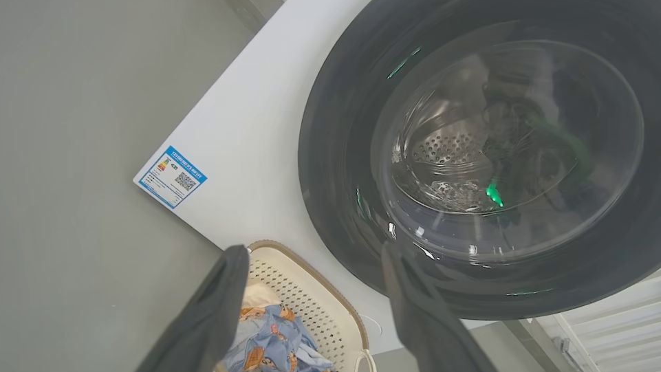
closer to camera: pixel 120,163 or pixel 459,152?
Answer: pixel 459,152
distance pixel 120,163 and pixel 310,186
Answer: roughly 0.328 m
Of pixel 302,53 and pixel 310,186, which has the smaller depth?
Answer: pixel 302,53
What's the camera's distance to pixel 657,149?
Answer: roughly 0.368 m
Estimate depth: pixel 373,179.
Answer: roughly 0.435 m
how far between pixel 122,219 and pixel 302,53
Answer: roughly 0.360 m
Depth to pixel 122,219, please.
Answer: roughly 0.493 m
